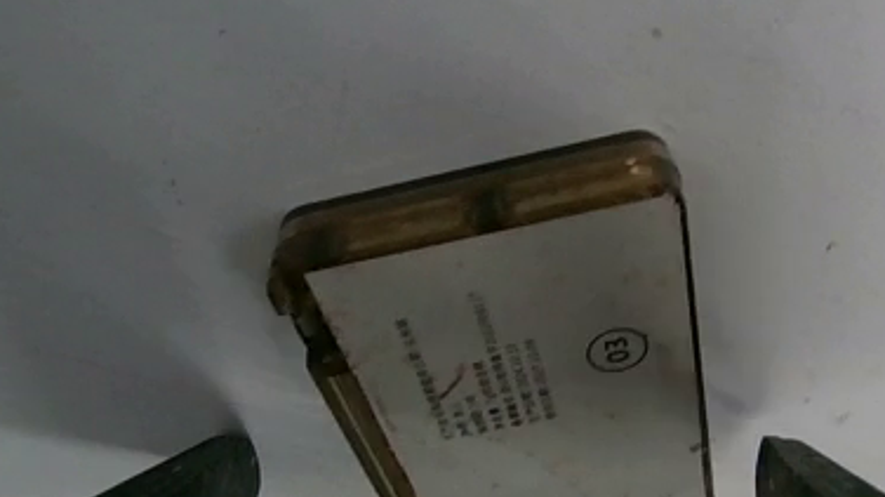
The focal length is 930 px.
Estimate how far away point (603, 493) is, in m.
0.15
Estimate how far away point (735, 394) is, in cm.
15.3
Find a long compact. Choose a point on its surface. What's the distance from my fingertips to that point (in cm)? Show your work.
Where the fingertips would meet: at (497, 438), depth ≈ 14.9 cm
Long compact: at (528, 465), depth ≈ 14.1 cm
Forward = object depth - fingertip depth = 14.1 - 14.9 = -0.8 cm
Right of the fingertips ≈ 0.5 cm
Down from the fingertips ≈ 0.3 cm
Total distance = √(forward² + right² + down²) = √((-0.8)² + 0.5² + 0.3²) = 1.0 cm
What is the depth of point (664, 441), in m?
0.14
